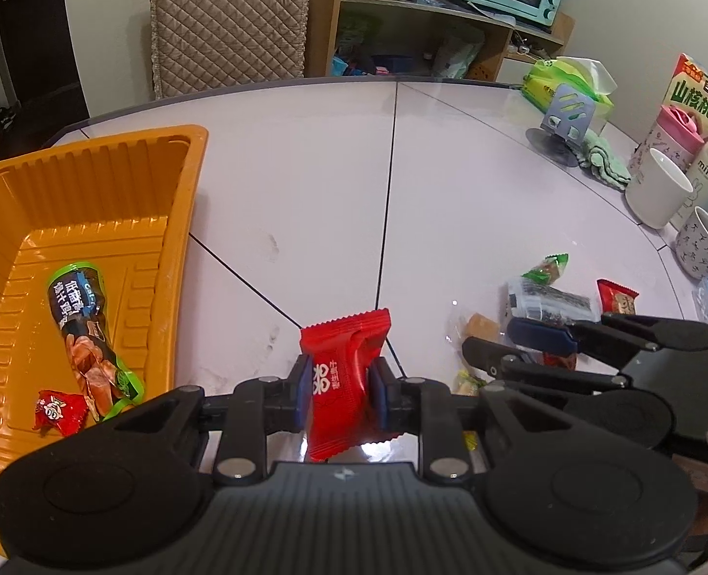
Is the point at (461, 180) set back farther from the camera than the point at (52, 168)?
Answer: yes
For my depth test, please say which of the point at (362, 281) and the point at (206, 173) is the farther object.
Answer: Ranking the point at (362, 281) and the point at (206, 173) by depth, the farther comes out as the point at (206, 173).
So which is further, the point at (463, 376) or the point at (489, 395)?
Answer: Of the point at (463, 376) and the point at (489, 395), the camera is farther from the point at (463, 376).
